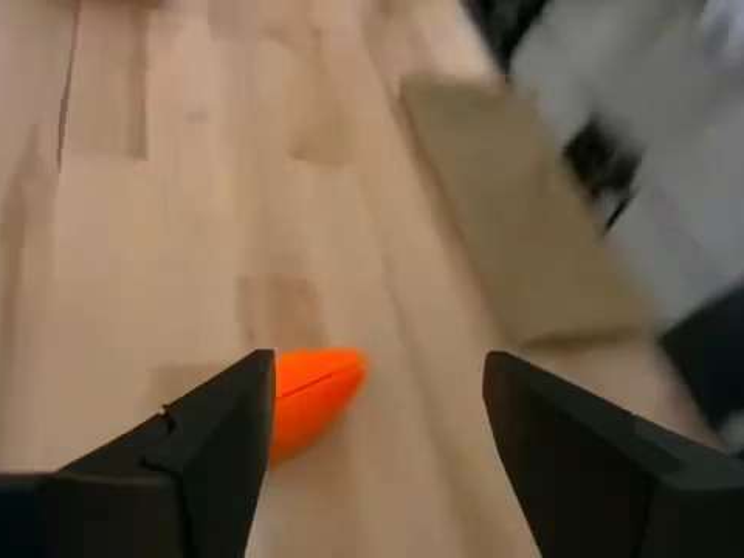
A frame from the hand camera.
> With depth held fixed, what translation aligns the gripper with the carrot seen at 318,386? Answer in a sentence.
You'd go 0.019 metres left and 0.075 metres down.
> Along the approach axis only, how far from the fingertips to the carrot seen at 318,386? Answer in a sentence.
I'd say 0.116 metres.
